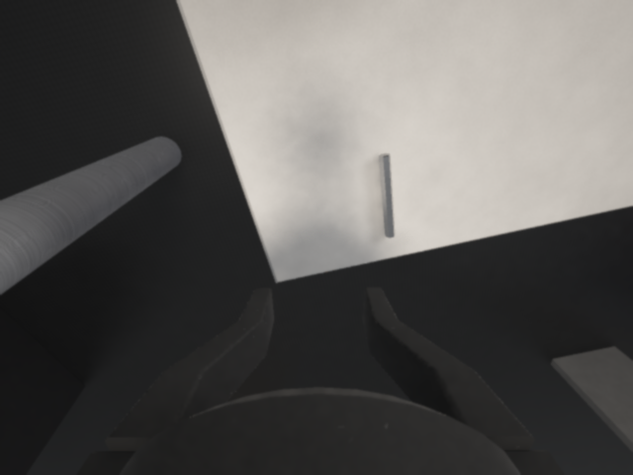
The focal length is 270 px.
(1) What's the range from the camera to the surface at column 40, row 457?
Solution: 60.0 inches
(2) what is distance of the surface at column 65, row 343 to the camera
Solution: 44.4 inches
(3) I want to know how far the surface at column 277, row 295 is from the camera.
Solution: 43.3 inches
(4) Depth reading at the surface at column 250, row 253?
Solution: 39.1 inches
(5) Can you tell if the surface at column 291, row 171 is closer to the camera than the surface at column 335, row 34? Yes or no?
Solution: no
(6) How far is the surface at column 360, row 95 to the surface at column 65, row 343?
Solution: 60.4 inches
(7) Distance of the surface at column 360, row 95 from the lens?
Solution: 5.8 inches
